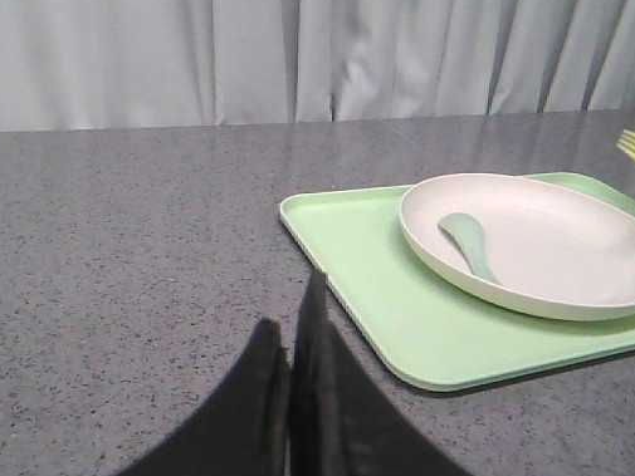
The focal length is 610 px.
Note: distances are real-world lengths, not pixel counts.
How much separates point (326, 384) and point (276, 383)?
12 mm

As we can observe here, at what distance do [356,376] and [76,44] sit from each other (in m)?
0.685

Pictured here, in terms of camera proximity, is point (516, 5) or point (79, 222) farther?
point (516, 5)

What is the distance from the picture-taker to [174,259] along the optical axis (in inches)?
19.35

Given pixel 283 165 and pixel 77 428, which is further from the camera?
pixel 283 165

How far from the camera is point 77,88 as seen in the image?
0.702m

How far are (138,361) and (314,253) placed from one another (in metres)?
0.181

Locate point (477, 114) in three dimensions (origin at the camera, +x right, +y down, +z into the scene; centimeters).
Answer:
(24.1, -18.6, 93.7)

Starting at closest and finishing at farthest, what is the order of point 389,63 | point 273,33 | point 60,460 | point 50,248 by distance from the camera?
point 60,460 → point 50,248 → point 273,33 → point 389,63

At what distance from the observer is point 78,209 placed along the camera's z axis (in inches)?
21.64

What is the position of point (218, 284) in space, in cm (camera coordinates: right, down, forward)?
(-7.5, 3.5, 46.6)

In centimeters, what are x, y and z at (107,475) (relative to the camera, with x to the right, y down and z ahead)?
(-10.5, 11.9, 31.0)

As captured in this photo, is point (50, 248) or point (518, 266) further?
point (518, 266)

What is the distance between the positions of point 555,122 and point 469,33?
19.3 centimetres

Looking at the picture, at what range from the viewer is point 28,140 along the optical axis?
67.7 centimetres

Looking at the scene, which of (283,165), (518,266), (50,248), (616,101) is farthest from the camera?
(616,101)

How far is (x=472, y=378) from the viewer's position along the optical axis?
0.381 m

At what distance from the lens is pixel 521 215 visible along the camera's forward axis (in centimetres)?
61.1

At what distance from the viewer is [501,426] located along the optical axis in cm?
36.9

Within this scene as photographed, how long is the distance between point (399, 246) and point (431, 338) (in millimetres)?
127

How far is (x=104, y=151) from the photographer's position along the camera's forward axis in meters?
0.674

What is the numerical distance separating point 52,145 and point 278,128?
273 millimetres

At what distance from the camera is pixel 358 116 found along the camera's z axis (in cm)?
86.0
